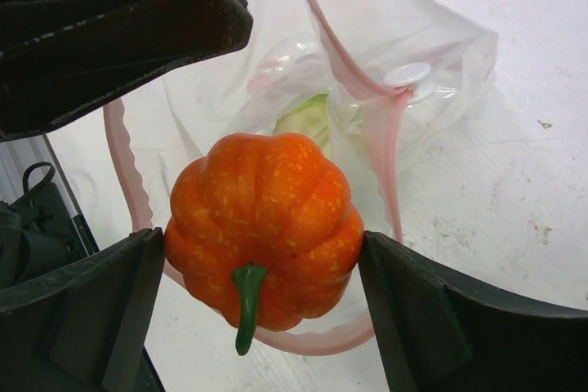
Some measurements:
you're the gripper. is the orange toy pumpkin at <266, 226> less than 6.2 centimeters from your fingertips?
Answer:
yep
